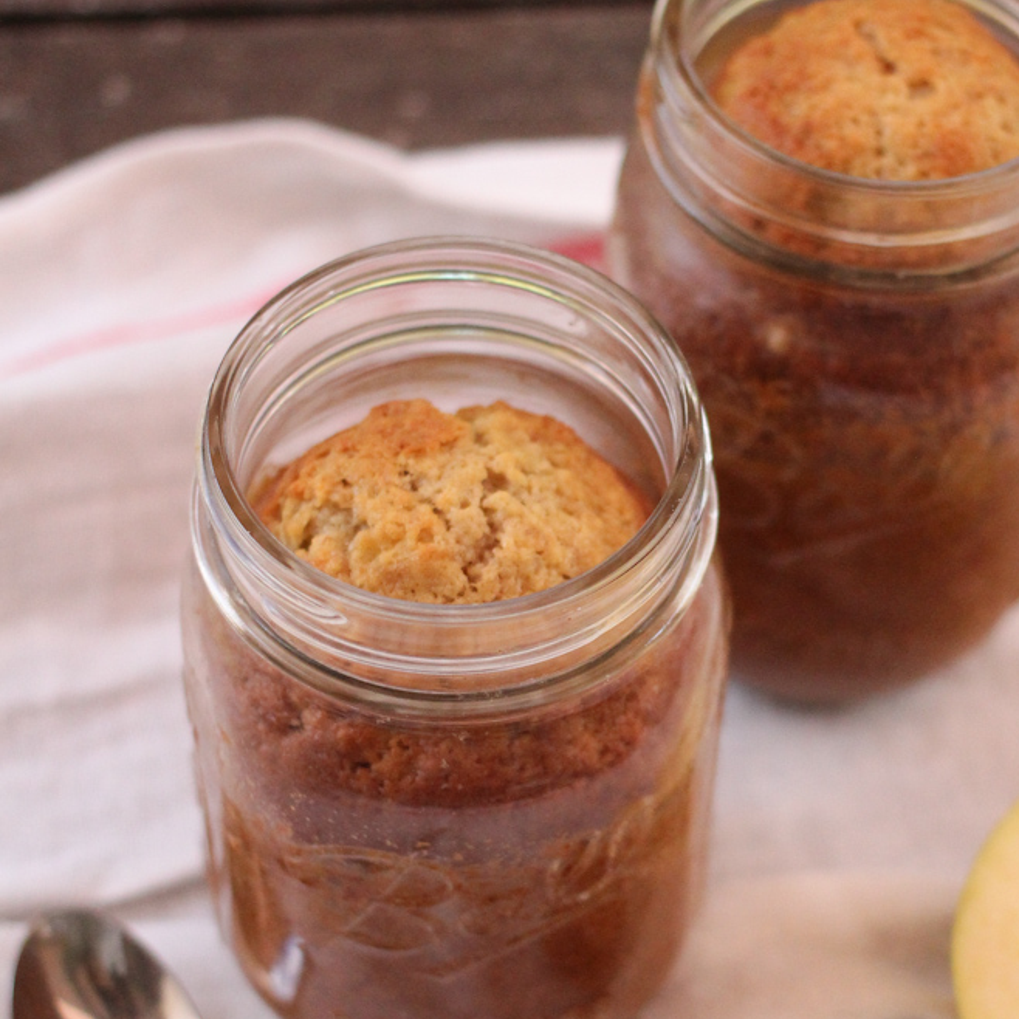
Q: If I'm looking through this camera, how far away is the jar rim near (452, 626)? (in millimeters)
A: The camera is 404 mm from the jar rim near (452, 626).
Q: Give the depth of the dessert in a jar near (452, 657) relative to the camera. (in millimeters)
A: 408 mm.
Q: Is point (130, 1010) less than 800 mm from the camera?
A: Yes.
